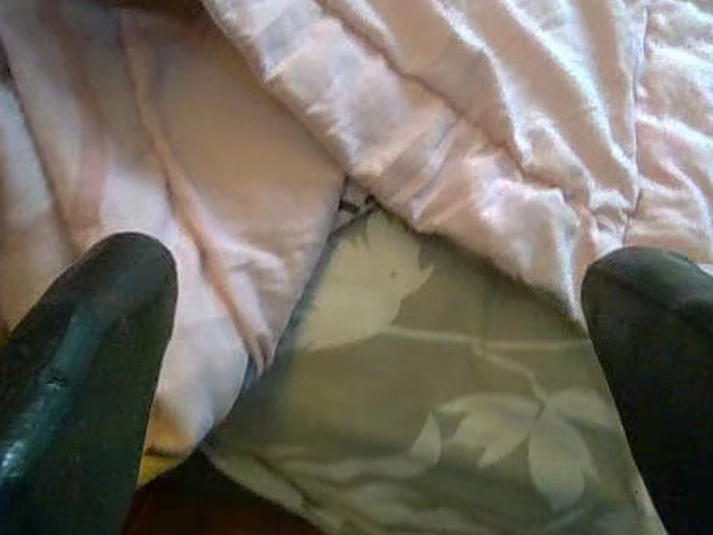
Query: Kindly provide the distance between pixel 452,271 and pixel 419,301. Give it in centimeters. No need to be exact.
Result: 2 cm
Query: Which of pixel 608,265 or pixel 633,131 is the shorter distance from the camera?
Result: Pixel 608,265
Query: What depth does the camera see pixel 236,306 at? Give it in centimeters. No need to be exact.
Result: 24 cm
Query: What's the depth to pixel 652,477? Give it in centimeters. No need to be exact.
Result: 9 cm
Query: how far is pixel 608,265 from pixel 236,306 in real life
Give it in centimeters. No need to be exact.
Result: 17 cm
